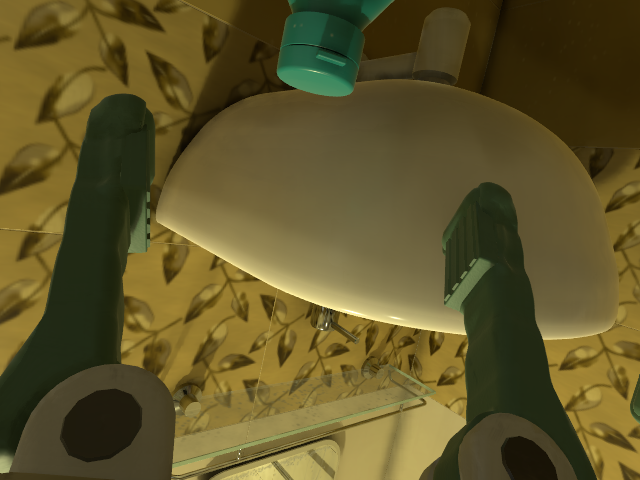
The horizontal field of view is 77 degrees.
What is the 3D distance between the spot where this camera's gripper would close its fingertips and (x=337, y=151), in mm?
159

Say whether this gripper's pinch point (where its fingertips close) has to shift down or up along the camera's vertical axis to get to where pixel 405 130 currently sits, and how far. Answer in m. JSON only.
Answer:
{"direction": "up", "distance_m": 0.057}

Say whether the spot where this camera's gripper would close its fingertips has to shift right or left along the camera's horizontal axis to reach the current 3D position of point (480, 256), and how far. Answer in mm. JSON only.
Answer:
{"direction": "right", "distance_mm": 45}

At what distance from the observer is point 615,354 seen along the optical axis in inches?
24.46

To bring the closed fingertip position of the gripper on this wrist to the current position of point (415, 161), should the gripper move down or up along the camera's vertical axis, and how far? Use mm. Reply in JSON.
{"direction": "up", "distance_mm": 33}

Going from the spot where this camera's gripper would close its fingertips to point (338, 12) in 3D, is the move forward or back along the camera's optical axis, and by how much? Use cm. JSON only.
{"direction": "forward", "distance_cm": 5.0}

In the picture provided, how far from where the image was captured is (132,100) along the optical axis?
108mm

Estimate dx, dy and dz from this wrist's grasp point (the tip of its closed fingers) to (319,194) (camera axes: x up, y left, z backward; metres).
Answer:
(0.010, -0.001, -0.139)

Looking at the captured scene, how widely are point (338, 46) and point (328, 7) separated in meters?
0.018

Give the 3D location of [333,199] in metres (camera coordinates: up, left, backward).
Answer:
(0.027, -0.009, -0.267)

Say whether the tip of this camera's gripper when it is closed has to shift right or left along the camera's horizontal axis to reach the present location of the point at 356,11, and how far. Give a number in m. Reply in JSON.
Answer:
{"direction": "right", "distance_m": 0.019}

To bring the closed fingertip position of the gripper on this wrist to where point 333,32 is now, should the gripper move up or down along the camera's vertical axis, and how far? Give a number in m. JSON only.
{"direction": "up", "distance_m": 0.074}

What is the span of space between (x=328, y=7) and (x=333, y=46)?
18mm

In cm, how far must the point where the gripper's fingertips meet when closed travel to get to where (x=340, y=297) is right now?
12.9

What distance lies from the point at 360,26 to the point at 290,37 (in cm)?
3.6

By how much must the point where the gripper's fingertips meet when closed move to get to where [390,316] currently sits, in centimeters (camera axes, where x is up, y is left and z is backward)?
(-6.8, -4.6, -11.4)

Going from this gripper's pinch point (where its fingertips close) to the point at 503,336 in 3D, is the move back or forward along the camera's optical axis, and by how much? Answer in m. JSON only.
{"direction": "back", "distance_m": 0.045}

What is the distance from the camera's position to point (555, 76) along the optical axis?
2.383ft

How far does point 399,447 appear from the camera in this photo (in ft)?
2.962

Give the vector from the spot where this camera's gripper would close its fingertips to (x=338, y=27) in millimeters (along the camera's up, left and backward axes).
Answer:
(77, -10, -49)
